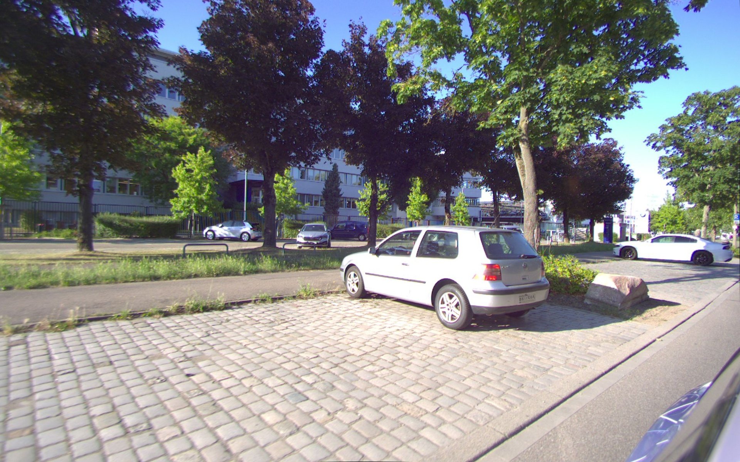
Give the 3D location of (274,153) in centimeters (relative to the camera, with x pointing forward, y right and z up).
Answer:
(1767, -418, 326)

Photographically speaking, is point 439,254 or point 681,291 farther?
point 681,291

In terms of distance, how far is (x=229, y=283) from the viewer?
7766 millimetres

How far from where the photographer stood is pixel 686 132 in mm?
29796

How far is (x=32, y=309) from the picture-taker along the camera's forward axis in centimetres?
531

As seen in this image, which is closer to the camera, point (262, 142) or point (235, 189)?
point (262, 142)

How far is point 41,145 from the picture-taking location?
39.4 ft

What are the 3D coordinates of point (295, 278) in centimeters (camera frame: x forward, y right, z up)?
(878, -159, -115)

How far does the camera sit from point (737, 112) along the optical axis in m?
26.1

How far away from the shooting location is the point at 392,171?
782 inches

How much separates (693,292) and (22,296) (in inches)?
553

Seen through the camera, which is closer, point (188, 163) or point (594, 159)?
point (188, 163)

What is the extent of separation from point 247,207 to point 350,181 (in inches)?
878

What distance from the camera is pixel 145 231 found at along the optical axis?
27313 millimetres

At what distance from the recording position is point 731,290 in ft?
33.4

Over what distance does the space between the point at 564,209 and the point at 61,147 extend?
4039cm

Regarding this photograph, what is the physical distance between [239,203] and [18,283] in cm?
3638

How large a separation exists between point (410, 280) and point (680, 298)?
679cm

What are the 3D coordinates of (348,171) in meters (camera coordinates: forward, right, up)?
(59.83, -2.55, 8.26)

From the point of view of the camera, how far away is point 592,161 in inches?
1407

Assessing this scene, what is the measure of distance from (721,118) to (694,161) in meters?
3.56

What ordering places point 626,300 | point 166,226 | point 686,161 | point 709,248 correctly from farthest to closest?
1. point 686,161
2. point 166,226
3. point 709,248
4. point 626,300

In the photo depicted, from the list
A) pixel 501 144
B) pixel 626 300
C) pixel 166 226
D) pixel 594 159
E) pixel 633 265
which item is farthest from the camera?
pixel 594 159
